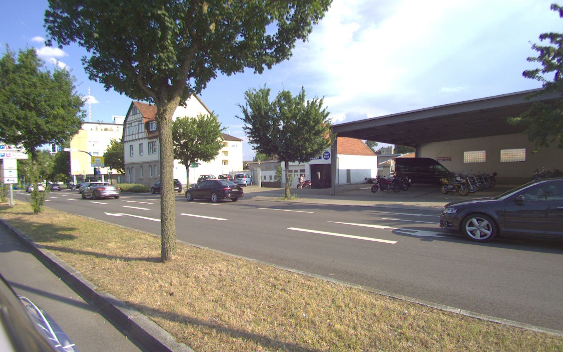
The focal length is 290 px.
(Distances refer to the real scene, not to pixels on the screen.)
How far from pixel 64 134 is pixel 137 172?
3083cm

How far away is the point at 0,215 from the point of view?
12183 mm

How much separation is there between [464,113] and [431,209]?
9.28 meters

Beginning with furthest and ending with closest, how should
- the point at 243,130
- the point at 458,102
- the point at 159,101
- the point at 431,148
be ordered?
the point at 431,148 → the point at 243,130 → the point at 458,102 → the point at 159,101

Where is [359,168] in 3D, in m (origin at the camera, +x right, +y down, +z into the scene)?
(10.25, -0.79, 36.14)

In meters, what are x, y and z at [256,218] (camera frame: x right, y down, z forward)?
(-0.78, 1.58, 11.06)

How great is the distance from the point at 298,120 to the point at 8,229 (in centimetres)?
1451

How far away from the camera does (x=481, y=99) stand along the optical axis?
14884 millimetres

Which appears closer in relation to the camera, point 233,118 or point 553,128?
point 553,128

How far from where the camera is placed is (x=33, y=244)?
247 inches

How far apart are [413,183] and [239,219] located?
70.3 feet

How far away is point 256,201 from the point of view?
18922mm

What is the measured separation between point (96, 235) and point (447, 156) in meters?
35.8

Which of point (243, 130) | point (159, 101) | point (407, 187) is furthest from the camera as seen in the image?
point (407, 187)

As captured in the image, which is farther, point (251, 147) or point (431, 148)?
point (431, 148)

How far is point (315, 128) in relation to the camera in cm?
1725

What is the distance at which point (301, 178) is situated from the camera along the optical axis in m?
32.7

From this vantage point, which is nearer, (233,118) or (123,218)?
(123,218)

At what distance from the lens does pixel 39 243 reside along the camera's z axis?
21.0 feet

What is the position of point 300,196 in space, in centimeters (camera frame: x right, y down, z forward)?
(167, 154, 2099)

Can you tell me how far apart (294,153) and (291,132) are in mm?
1951

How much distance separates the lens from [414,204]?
14.3 m

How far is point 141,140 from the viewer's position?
129ft
